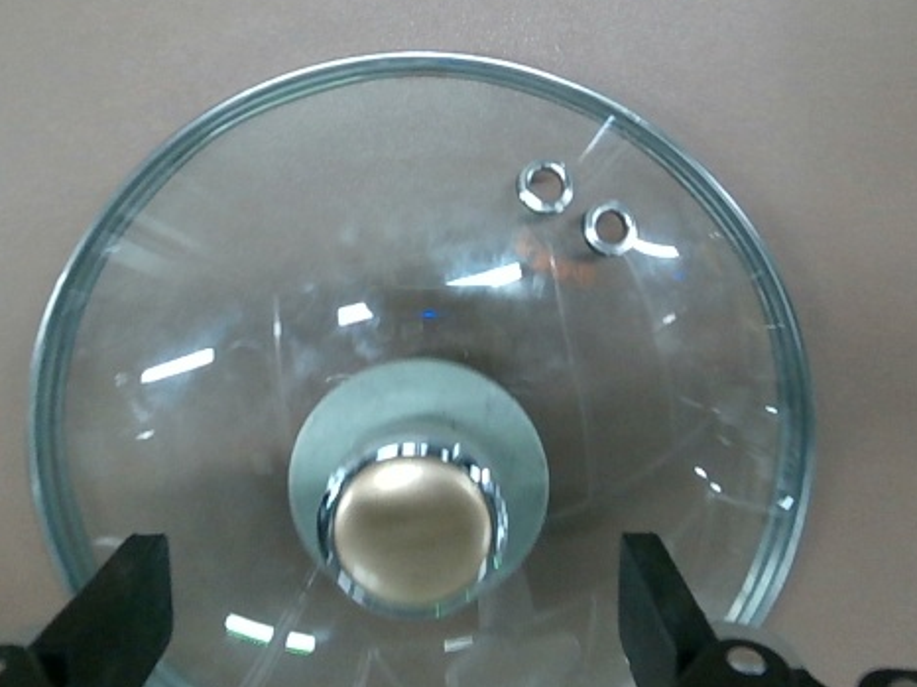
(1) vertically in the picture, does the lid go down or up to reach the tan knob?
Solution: Down.
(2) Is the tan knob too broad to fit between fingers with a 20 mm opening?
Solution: Yes.
